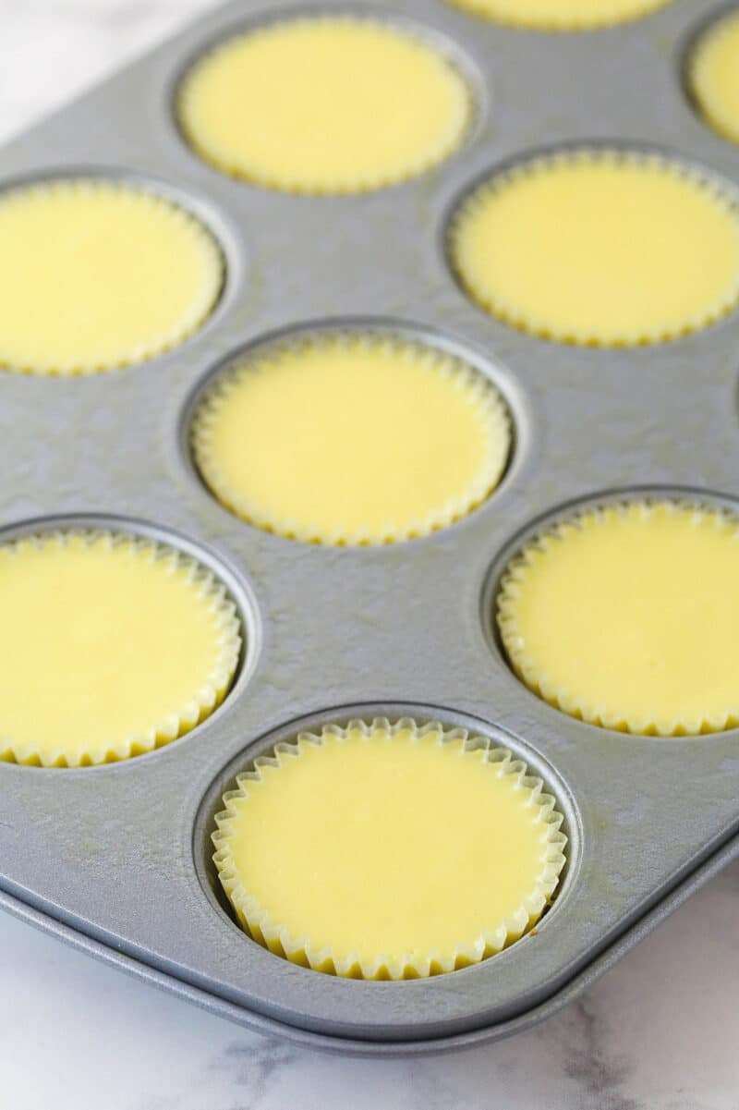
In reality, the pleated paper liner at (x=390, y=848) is 6.9 cm wide.
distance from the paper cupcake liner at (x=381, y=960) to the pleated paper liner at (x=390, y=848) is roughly 2.8 cm
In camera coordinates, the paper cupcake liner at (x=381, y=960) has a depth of 47.7 cm.
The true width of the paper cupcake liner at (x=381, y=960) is 6.6 cm.
